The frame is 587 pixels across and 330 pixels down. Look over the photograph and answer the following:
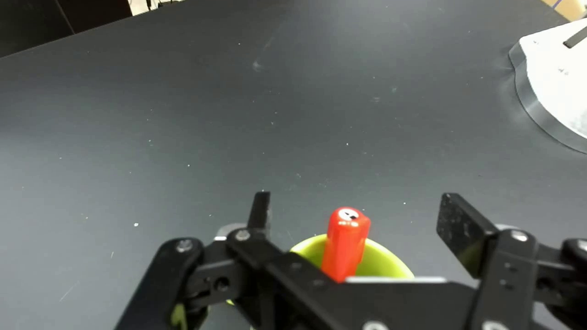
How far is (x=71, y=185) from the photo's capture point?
263 mm

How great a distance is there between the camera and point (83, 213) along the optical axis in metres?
0.254

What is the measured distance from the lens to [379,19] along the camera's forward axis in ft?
1.355

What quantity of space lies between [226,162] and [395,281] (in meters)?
0.217

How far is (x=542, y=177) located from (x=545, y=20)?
0.267 meters

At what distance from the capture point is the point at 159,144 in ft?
0.952

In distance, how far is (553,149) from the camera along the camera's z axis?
357mm

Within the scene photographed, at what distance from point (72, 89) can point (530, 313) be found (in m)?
0.355

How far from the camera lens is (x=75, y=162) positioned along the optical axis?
272 mm

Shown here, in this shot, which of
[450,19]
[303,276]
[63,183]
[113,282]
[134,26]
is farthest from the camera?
[450,19]

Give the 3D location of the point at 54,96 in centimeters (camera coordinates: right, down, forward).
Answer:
(-21.2, -6.1, 29.6)

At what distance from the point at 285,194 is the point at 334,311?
0.213 m

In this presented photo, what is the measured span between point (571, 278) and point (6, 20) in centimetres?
55.4

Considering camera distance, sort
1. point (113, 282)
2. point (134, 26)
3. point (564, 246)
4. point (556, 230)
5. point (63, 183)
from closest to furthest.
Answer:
point (564, 246) < point (113, 282) < point (63, 183) < point (556, 230) < point (134, 26)

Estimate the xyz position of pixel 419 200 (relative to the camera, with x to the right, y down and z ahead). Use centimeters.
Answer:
(11.2, 3.1, 30.3)

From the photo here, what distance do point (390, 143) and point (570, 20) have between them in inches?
14.73

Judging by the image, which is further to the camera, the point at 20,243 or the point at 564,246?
the point at 20,243

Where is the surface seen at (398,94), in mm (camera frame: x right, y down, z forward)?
(111, -77, 360)

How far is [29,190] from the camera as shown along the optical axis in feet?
0.839

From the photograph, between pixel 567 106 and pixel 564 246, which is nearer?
pixel 564 246

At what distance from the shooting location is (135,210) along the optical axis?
0.857 feet

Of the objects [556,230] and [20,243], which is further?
[556,230]

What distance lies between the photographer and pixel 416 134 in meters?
0.339
